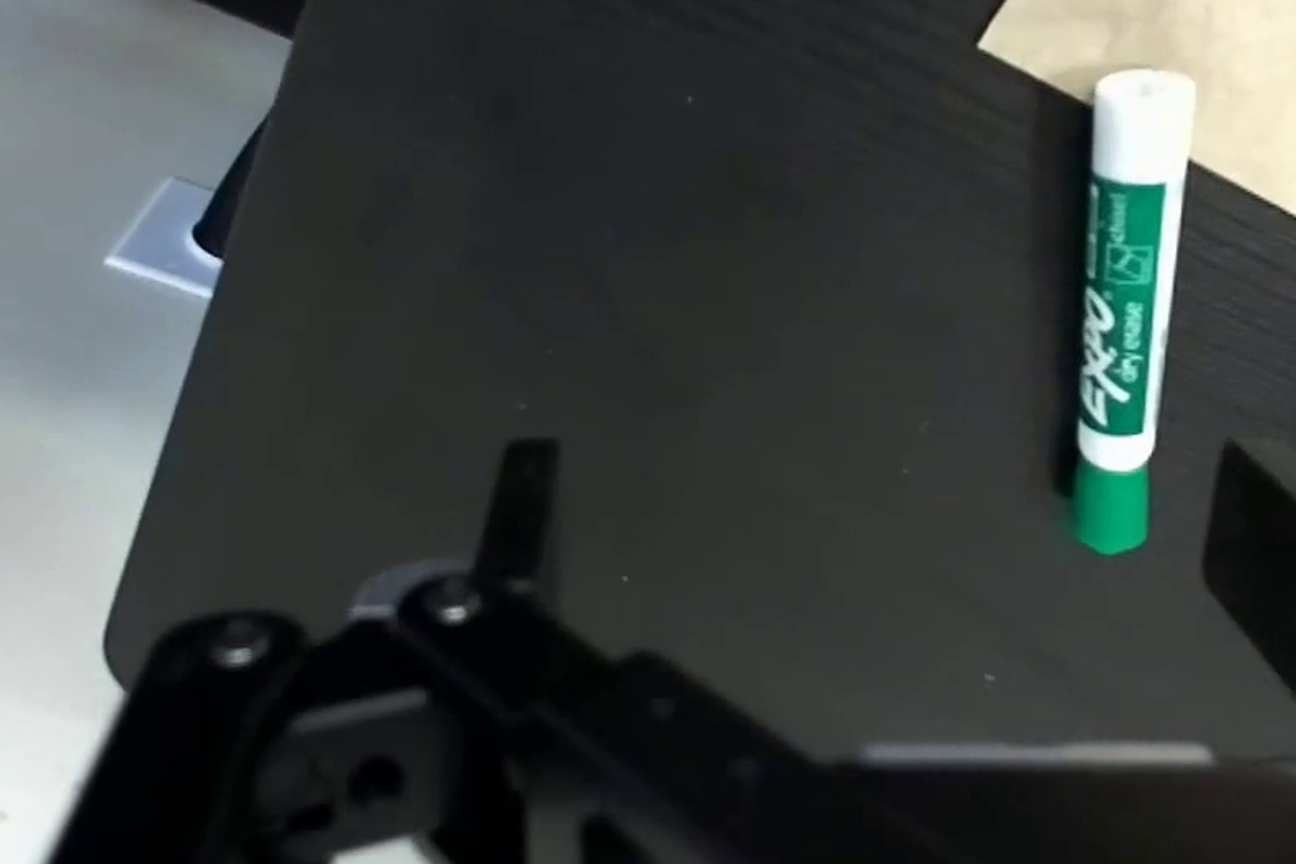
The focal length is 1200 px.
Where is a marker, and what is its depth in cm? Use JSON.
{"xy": [1139, 95], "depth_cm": 23.5}
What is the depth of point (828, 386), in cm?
29.1
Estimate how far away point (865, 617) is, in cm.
33.5
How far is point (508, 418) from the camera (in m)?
0.290
